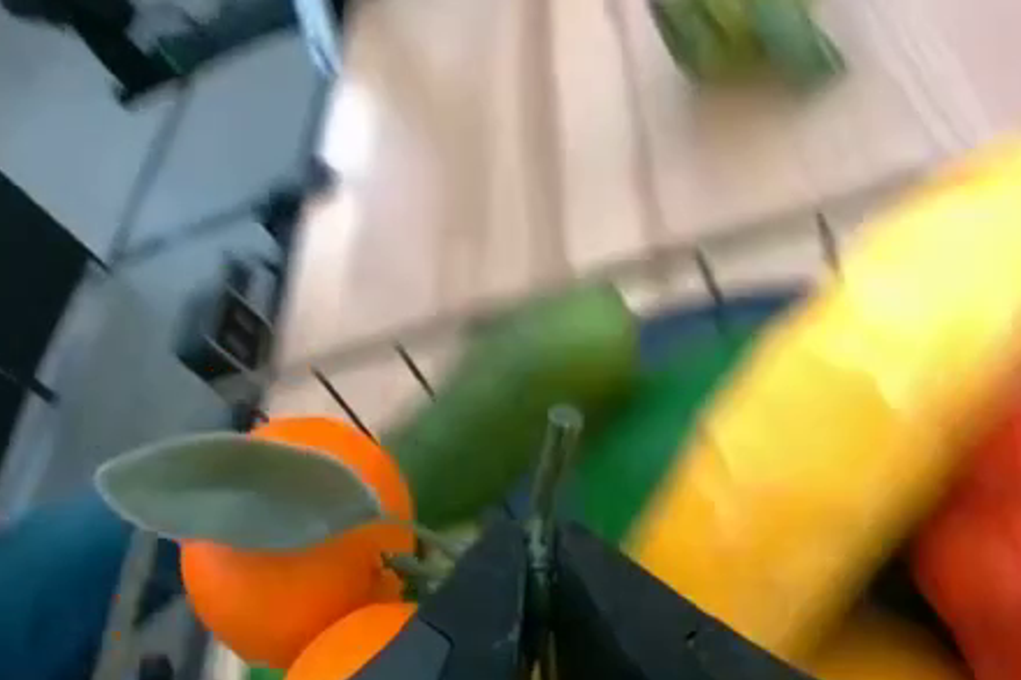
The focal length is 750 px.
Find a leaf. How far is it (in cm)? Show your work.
Location: (230, 488)
Opposite edges: (231, 547), (247, 437)
Size in the image = √((247 - 231)² + (547 - 437)²) = 111 px
Physical size ≈ 1.7 cm
Distance from the camera = focal length · physical size / size in the image = 750 · 1.7 / 111 = 11.5 cm
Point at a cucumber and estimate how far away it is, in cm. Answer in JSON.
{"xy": [555, 356], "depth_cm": 16.4}
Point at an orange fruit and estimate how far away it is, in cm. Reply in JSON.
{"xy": [265, 595], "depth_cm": 12.0}
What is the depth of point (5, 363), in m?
2.082
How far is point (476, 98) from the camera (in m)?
0.492
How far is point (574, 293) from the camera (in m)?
0.172
